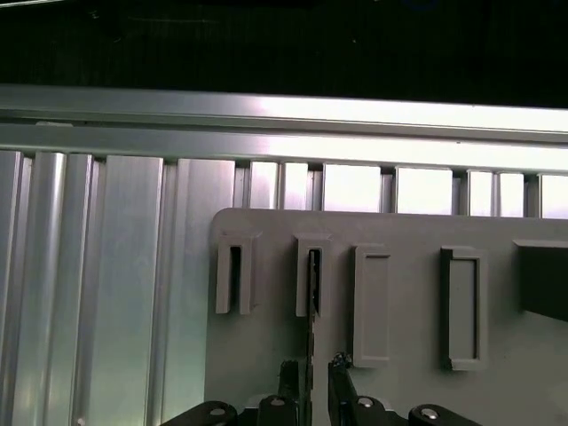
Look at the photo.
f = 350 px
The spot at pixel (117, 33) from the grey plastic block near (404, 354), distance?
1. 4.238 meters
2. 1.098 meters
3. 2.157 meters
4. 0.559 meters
2
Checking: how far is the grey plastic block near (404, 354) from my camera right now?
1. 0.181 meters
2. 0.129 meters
1
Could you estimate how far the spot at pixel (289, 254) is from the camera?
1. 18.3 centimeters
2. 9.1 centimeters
1
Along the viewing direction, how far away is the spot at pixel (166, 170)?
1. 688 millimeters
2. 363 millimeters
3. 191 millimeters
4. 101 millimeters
3
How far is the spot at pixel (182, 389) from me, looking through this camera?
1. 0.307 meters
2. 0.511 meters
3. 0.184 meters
3
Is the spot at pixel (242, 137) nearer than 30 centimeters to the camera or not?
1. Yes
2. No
1
